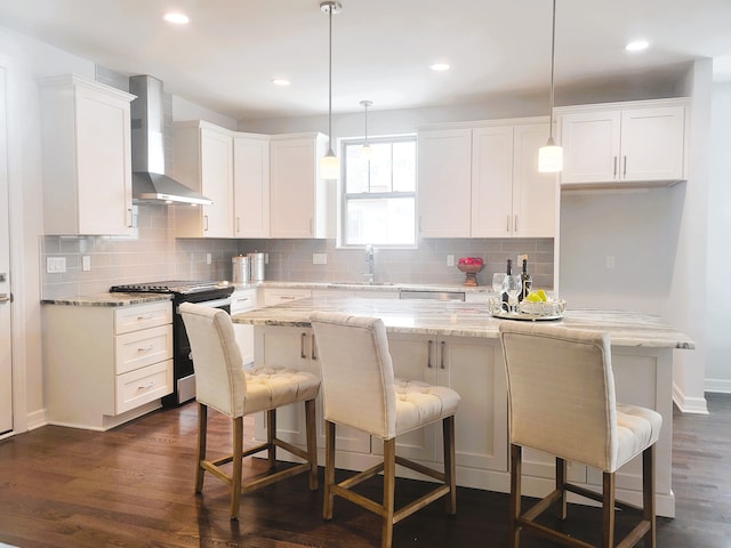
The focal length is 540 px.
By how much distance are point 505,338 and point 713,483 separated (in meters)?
1.76

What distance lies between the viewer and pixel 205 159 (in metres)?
5.12

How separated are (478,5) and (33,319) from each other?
11.8 feet

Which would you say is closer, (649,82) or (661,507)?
(661,507)

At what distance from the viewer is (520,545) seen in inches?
91.0

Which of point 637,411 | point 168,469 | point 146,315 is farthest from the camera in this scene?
point 146,315

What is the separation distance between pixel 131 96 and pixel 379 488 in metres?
3.37

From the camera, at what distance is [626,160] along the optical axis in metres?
4.46

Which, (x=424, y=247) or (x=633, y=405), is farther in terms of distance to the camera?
(x=424, y=247)

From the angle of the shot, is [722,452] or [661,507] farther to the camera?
[722,452]

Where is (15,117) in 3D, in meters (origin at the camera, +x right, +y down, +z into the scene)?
(-2.33, -1.05, 3.60)

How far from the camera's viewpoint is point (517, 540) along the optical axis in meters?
2.18

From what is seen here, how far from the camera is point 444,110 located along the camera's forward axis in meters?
5.48

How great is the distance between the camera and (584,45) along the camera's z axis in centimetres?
382

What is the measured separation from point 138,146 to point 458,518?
375 cm

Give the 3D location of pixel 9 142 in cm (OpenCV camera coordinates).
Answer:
(-235, -87, 356)

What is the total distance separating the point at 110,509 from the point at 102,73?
336 centimetres

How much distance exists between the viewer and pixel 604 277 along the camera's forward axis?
16.6 feet

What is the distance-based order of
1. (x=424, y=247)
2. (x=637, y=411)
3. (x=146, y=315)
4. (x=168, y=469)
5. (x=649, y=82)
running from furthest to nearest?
(x=424, y=247) > (x=649, y=82) > (x=146, y=315) > (x=168, y=469) > (x=637, y=411)

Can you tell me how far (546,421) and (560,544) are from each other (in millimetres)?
619

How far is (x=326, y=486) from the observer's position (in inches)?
98.1

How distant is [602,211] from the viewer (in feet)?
16.5

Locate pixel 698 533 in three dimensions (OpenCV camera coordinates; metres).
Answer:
(1.46, 1.14, 2.37)
